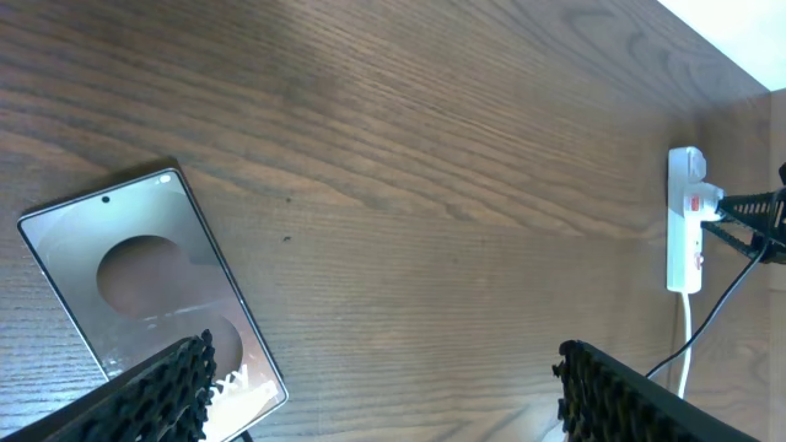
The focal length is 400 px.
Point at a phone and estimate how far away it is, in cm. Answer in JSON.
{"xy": [120, 243], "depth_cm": 21.2}
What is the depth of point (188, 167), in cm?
24.0
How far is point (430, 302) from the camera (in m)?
0.34
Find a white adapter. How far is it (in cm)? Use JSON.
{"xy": [694, 195], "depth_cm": 54.4}
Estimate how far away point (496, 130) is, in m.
0.39
